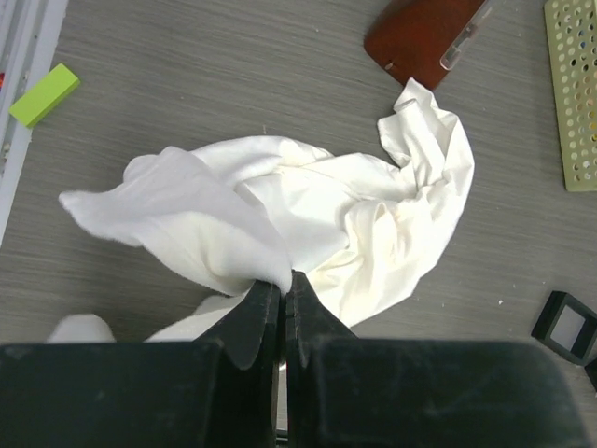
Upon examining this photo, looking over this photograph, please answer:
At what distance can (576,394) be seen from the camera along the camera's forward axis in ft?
1.75

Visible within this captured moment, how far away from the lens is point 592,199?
56.3 centimetres

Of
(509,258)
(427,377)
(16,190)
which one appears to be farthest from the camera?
(509,258)

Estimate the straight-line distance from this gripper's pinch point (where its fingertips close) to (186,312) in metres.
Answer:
0.33

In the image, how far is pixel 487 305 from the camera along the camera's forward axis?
1.699ft

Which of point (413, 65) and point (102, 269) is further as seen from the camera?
point (413, 65)

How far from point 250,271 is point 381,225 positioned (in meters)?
0.34

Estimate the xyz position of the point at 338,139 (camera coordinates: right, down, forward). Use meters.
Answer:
(0.048, -0.103, 0.493)

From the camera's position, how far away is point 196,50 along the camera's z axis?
46.6 centimetres

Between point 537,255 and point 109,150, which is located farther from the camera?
point 537,255

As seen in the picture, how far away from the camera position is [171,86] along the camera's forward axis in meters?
0.46

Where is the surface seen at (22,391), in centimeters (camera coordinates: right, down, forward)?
(-2.1, 1.3, 3.0)

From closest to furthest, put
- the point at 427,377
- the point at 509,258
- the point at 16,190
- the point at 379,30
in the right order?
the point at 427,377, the point at 16,190, the point at 379,30, the point at 509,258

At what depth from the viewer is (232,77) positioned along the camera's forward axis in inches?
18.59

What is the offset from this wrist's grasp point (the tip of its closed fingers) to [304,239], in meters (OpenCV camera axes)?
(0.013, -0.002, 0.289)

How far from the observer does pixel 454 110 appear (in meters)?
0.53

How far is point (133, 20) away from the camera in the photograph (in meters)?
0.45

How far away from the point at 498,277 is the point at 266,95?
37.3cm

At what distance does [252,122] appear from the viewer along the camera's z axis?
47.3 centimetres

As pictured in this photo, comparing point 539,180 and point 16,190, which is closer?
point 16,190

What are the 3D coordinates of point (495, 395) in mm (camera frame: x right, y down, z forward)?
(15, 13, 31)

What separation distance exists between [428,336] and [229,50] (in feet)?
1.38

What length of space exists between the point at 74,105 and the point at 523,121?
22.20 inches

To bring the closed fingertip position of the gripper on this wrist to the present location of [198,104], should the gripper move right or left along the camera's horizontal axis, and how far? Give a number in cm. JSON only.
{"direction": "left", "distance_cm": 10.9}

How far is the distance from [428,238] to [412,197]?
52mm

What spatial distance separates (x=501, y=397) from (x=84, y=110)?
49.7 centimetres

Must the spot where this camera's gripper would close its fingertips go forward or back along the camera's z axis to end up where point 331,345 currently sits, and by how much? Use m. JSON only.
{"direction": "back", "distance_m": 0.115}
